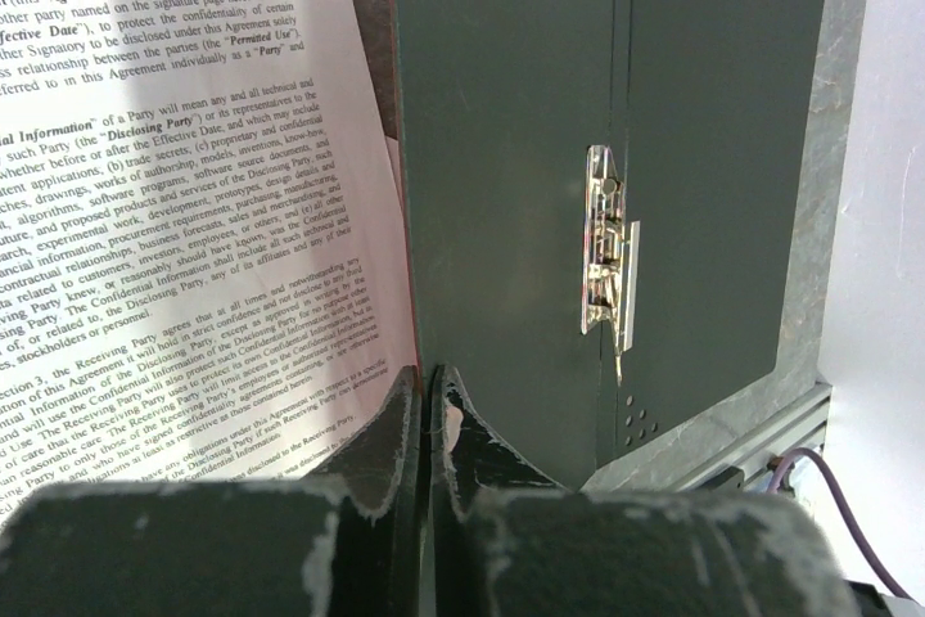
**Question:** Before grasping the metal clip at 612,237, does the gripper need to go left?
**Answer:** no

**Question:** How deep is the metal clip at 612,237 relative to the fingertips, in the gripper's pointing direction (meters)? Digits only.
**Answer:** 0.152

